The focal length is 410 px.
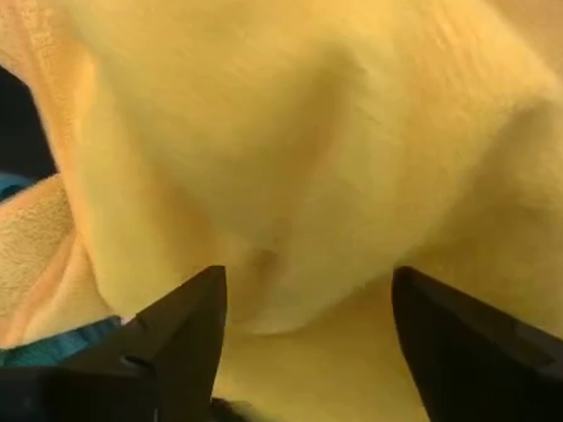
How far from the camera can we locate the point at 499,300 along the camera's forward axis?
103 millimetres

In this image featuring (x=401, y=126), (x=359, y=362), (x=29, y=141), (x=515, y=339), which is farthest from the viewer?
(x=29, y=141)

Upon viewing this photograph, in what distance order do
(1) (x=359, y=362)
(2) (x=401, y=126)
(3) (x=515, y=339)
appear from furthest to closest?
(1) (x=359, y=362), (2) (x=401, y=126), (3) (x=515, y=339)

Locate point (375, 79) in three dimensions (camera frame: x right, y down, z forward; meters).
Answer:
(0.021, -0.029, 0.091)

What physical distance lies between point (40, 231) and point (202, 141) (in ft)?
0.294

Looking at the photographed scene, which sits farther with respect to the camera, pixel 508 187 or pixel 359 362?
pixel 359 362

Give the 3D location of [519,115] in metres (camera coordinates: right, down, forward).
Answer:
(0.052, -0.021, 0.090)

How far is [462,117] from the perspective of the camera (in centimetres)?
9.3

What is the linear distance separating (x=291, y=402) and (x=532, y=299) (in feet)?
0.231

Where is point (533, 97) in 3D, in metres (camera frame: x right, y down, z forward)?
(0.054, -0.025, 0.089)

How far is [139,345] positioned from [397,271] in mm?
68

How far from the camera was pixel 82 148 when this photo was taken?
0.388 ft

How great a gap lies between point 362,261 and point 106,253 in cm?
7.6

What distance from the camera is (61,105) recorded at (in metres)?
0.121

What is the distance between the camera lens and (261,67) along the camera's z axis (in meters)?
0.096

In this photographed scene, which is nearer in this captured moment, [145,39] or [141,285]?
[145,39]

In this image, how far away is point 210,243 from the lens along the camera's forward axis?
118 mm

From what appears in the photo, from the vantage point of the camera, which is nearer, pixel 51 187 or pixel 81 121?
pixel 81 121

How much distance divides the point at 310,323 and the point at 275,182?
0.140ft

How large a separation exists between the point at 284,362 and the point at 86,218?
7.3cm

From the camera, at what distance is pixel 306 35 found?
9.2 centimetres

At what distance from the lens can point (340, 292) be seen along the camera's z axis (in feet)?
0.365

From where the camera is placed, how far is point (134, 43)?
0.099 m
